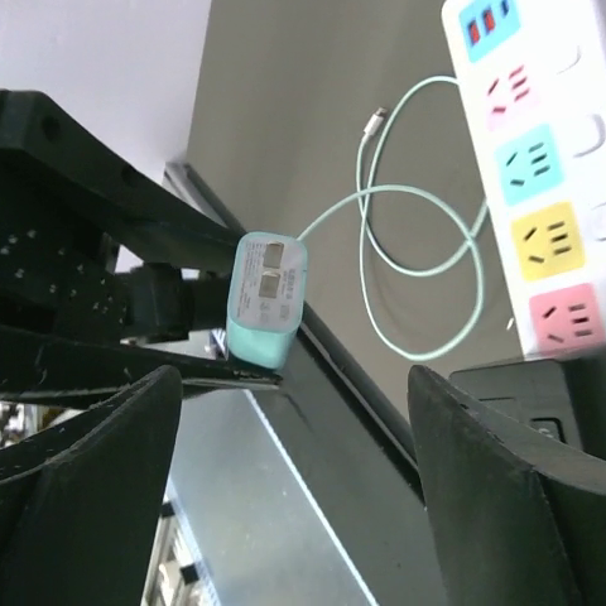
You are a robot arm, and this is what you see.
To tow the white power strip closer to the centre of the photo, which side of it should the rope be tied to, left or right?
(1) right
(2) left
2
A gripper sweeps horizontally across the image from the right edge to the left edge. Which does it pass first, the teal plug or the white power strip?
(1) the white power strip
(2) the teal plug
1
